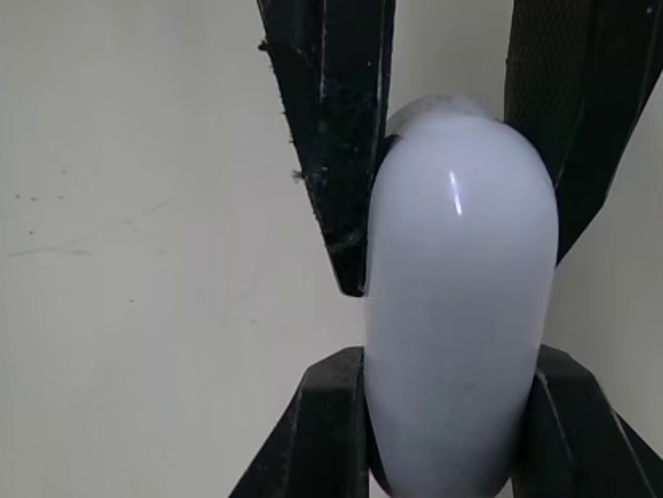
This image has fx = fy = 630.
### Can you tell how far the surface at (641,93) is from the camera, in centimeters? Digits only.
7.1

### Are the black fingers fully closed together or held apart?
Held apart

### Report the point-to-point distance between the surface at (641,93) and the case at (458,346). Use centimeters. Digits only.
3.6

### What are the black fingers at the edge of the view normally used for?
Gripping and picking up objects

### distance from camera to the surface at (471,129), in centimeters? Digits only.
6.8

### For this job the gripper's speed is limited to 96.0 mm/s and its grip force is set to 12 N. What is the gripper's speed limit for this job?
The gripper's speed limit is 96.0 mm/s.

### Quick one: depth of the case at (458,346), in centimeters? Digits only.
6.6

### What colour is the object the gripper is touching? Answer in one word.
White

